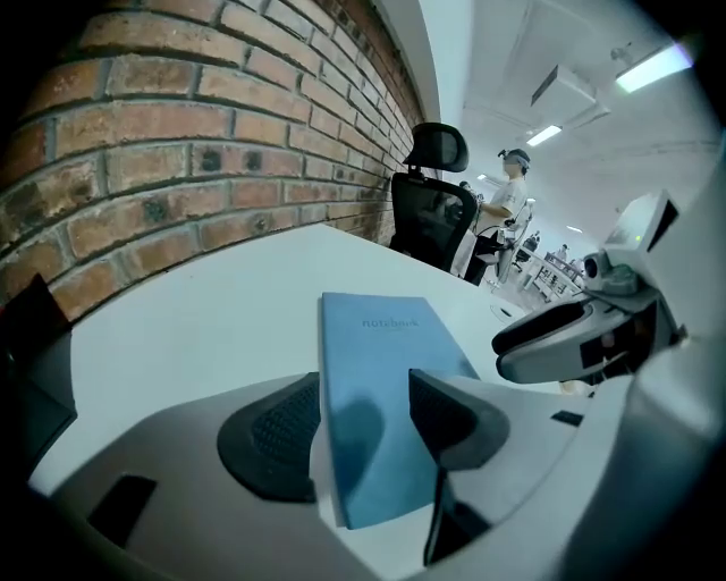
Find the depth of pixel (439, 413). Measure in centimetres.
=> About 6.0 centimetres.
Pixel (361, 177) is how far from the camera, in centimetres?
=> About 57.8 centimetres.
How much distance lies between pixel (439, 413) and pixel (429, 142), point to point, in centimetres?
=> About 82.6 centimetres.
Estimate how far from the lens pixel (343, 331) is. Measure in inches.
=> About 6.6 inches.
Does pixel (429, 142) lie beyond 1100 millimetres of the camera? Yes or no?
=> No.
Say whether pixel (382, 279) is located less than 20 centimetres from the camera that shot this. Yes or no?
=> No.
